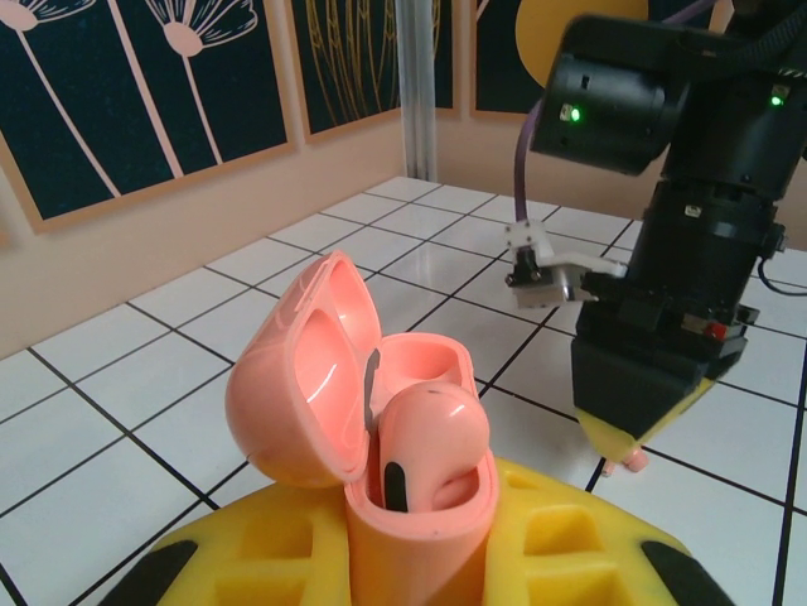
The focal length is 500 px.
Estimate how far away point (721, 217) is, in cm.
23.2
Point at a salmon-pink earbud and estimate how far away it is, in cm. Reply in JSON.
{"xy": [433, 426], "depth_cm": 6.7}
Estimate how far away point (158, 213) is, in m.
0.56
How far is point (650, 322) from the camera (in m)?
0.23
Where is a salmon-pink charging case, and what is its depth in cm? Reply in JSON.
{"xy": [300, 404], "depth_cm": 5.7}
